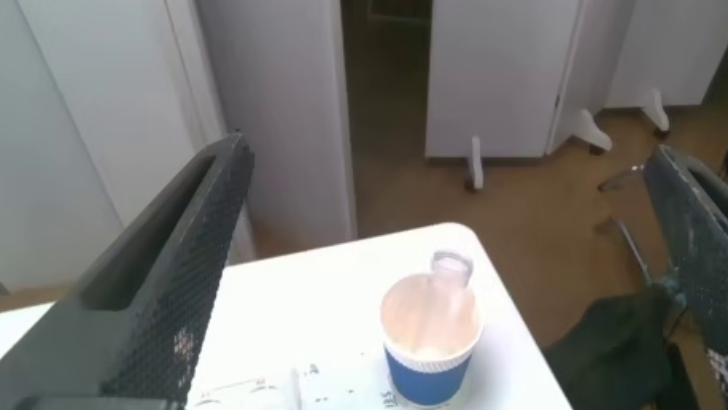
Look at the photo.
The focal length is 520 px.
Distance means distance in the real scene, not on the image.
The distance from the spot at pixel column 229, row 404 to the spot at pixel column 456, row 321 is 16.2 centimetres.
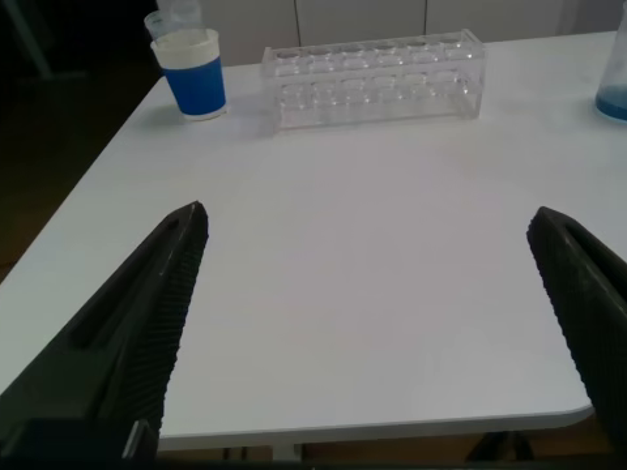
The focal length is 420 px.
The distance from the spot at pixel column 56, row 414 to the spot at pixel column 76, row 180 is 221.2 centimetres.
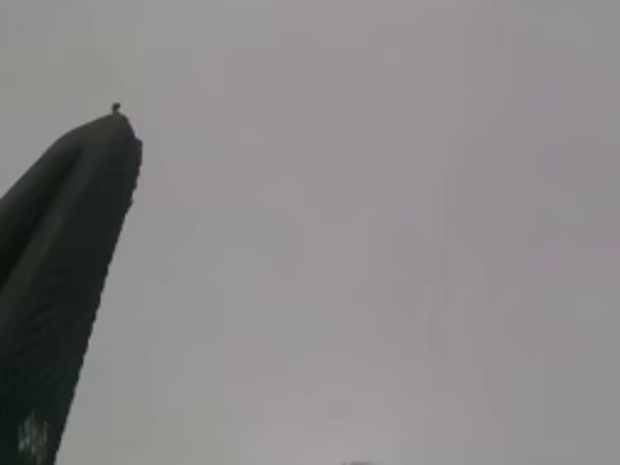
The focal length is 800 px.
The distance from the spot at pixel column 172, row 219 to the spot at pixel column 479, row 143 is 13.2 centimetres.
